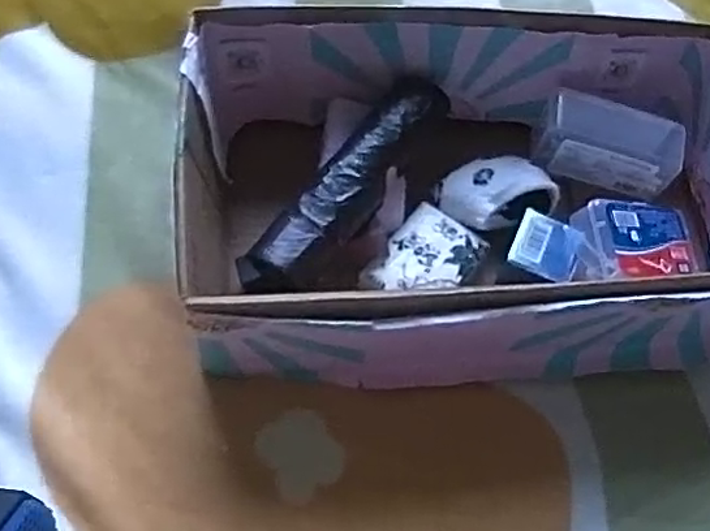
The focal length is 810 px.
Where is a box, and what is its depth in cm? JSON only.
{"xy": [263, 73], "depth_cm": 44.9}
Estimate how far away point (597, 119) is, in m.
0.46
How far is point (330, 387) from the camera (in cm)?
42.5
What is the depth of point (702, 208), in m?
0.49
